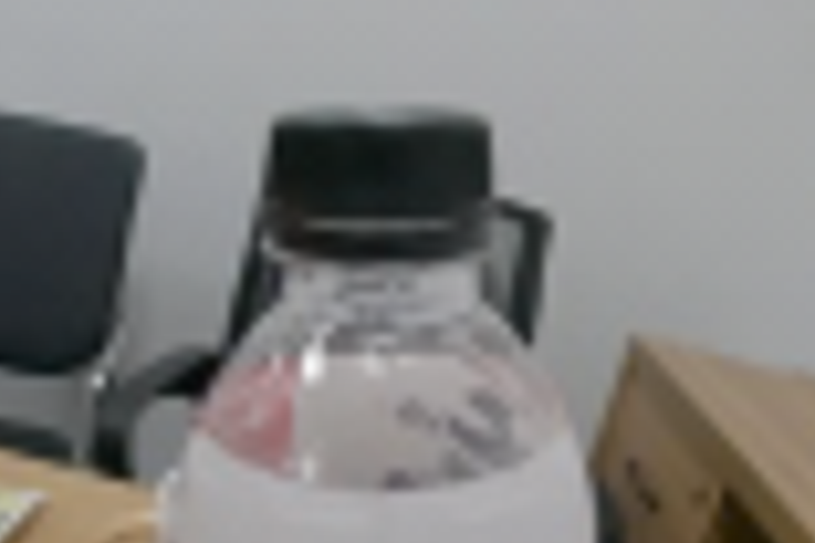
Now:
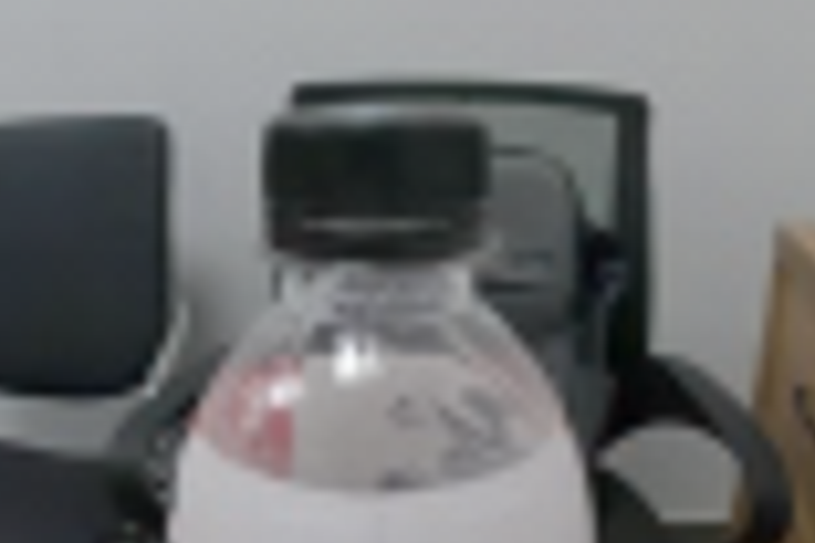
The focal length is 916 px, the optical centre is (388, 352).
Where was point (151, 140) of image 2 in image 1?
[128, 158]
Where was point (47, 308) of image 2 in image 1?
[6, 285]
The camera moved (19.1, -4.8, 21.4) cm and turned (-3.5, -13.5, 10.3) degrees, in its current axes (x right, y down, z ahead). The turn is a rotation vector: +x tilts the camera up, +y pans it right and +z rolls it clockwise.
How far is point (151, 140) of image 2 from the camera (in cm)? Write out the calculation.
In image 1: (128, 158)
Lens distortion: too large to triangulate
Depth: about 117.5 cm
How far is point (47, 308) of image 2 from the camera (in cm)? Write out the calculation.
In image 1: (6, 285)
Lens distortion: too large to triangulate
Depth: about 121.0 cm
